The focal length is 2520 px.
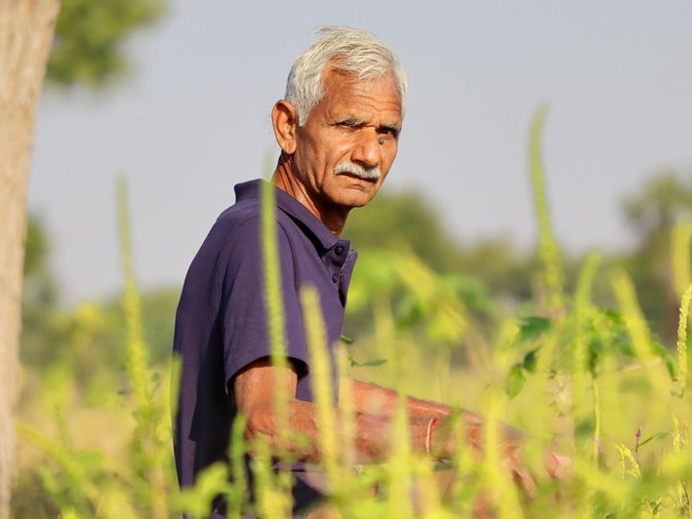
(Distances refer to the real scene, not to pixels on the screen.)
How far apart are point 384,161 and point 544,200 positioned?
11.7 feet

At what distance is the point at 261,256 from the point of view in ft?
16.7

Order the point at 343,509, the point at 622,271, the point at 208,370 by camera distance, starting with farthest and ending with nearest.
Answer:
the point at 208,370, the point at 622,271, the point at 343,509

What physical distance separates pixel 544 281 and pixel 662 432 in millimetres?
1880

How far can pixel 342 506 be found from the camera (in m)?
3.35

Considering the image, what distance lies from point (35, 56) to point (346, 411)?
10.4 feet

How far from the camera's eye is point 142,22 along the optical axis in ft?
119

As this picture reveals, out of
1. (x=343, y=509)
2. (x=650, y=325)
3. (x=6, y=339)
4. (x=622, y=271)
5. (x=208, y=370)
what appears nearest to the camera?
(x=343, y=509)

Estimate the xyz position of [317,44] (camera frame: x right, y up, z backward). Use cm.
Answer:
(-8, 58, -674)

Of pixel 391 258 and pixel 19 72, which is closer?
pixel 391 258

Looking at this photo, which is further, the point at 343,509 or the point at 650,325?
the point at 650,325

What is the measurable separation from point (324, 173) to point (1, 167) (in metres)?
0.84

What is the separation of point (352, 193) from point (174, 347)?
3.91 ft

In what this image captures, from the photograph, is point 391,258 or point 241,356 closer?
point 391,258

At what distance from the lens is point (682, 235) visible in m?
4.07

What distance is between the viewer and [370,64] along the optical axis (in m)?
6.61

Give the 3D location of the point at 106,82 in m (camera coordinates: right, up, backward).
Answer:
(-3.30, 2.44, -34.74)

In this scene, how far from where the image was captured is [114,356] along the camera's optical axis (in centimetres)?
4324

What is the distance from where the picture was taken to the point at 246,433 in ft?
15.0

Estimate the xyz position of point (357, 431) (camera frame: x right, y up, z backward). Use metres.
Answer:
(0.02, -0.31, -4.50)

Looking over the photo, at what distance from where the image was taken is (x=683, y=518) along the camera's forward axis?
5.13 meters

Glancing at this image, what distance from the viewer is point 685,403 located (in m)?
4.84

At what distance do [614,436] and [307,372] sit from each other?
1.07m
